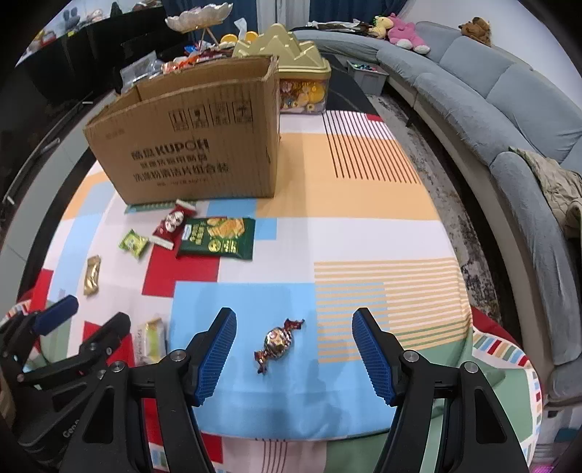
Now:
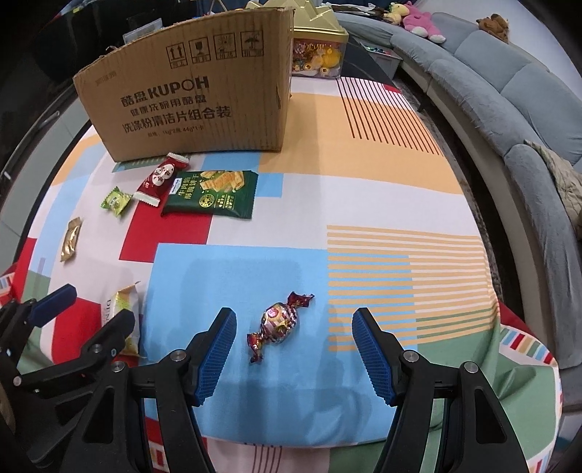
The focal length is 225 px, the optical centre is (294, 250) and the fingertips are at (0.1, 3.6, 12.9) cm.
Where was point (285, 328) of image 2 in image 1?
[283, 346]
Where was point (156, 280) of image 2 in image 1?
[176, 312]
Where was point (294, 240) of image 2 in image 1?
[287, 276]
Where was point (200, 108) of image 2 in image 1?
[203, 165]
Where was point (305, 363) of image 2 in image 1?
[300, 373]
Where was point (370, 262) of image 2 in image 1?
[351, 290]
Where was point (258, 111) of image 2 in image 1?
[251, 167]
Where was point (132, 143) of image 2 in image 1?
[142, 190]
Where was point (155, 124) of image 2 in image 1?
[163, 176]
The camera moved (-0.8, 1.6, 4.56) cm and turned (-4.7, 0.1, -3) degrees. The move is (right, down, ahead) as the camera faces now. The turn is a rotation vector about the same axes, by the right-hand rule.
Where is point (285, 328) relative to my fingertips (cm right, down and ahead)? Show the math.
In image 1: (283, 346)
Lens distortion: small
Corrected for the turn = (283, 346) rotated by (4.7, -0.1, 3) degrees = (279, 324)
Shift in x = 279 − 285 = -6 px, too small to triangulate
Depth ≈ 14.0 cm
Right of the camera ≈ -0.6 cm
Down from the camera ≈ 5.0 cm
From the fingertips = (right, down, depth) − fingertips = (-0.6, 5.0, 14.0) − (0.1, 3.6, 12.9) = (-0.7, 1.4, 1.1) cm
Between the fingers? maybe
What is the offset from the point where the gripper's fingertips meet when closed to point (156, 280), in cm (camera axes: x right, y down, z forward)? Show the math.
In image 1: (176, 312)
Lens distortion: too large to triangulate
Depth ≈ 16.6 cm
Right of the camera ≈ -11.9 cm
Down from the camera ≈ 2.6 cm
From the fingertips = (right, down, depth) − fingertips = (-11.9, 2.6, 16.6) − (0.1, 3.6, 12.9) = (-12.0, -1.0, 3.7) cm
Between the fingers? no
